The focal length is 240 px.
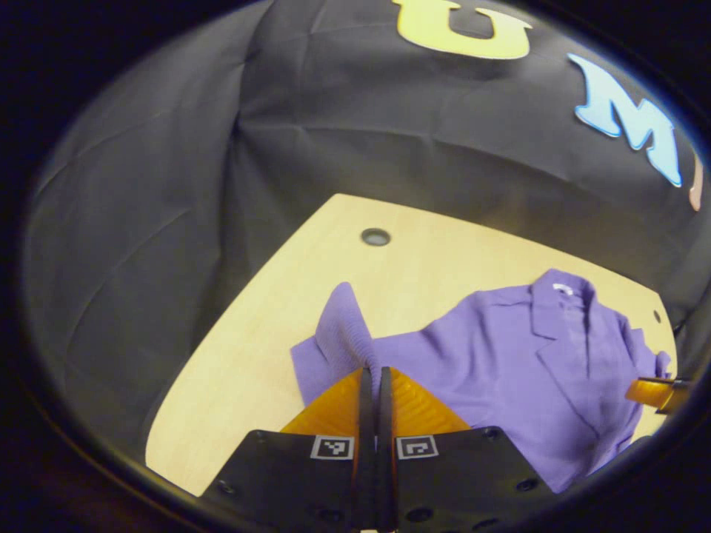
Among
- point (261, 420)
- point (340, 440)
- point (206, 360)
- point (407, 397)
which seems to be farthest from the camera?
point (206, 360)

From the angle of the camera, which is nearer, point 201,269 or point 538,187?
point 538,187

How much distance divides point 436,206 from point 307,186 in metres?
0.37

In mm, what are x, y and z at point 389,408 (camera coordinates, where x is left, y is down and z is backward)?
(-14, 73, -89)

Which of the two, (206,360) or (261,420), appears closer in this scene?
(261,420)

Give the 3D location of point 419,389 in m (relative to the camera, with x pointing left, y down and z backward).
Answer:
(-0.033, 0.074, -0.106)

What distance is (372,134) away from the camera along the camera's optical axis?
48.4 centimetres

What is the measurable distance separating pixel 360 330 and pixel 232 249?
2.743 feet

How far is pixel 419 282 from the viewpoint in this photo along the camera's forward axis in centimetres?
36.7

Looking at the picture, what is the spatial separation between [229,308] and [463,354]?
1.084 feet

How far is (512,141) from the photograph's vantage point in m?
0.35

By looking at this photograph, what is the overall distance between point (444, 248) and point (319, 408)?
41.0cm

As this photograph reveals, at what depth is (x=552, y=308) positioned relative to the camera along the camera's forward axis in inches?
11.42

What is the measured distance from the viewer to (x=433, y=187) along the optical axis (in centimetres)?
49.7

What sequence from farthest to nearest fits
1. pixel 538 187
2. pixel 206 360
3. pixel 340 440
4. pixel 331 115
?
pixel 331 115 → pixel 538 187 → pixel 206 360 → pixel 340 440

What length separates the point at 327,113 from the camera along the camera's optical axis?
1.611ft

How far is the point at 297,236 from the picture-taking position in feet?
1.50

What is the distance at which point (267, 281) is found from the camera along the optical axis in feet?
1.18

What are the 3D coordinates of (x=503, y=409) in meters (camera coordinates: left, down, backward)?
(-0.166, 0.187, -0.185)

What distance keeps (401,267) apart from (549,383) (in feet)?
1.04

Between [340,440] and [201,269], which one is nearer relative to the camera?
[340,440]

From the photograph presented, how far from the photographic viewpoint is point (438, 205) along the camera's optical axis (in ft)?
1.71

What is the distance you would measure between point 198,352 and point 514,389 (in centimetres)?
41.7
